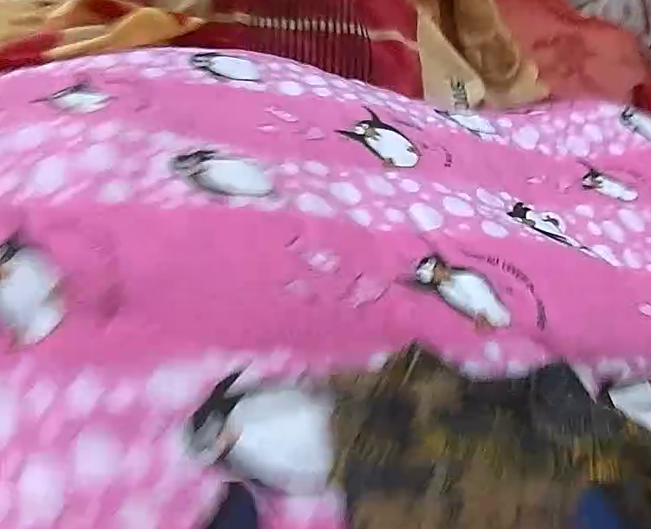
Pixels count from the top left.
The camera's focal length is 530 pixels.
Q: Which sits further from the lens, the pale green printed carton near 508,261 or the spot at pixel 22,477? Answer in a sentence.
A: There isn't a pale green printed carton in this view.
Q: Could you figure out which of the spot at pixel 235,130 and the spot at pixel 485,29 is farther away? Answer in a sentence.
A: Of the spot at pixel 235,130 and the spot at pixel 485,29, the one sitting further away is the spot at pixel 485,29.
Q: Distance, the spot at pixel 40,20 to the spot at pixel 204,119? Measure in centimetres. Answer in a sentence.
A: As the crow flies, the spot at pixel 40,20 to the spot at pixel 204,119 is 20.5 cm.
